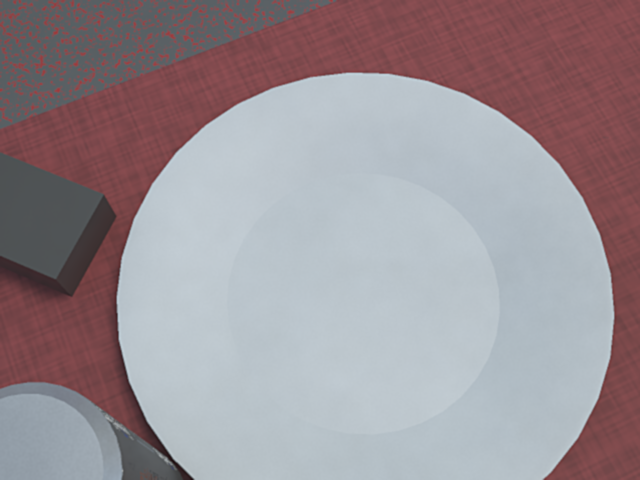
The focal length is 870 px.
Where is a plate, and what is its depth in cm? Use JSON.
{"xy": [365, 291], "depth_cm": 38.6}
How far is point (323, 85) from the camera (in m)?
0.41
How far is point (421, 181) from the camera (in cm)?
40.4
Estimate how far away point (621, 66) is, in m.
0.43
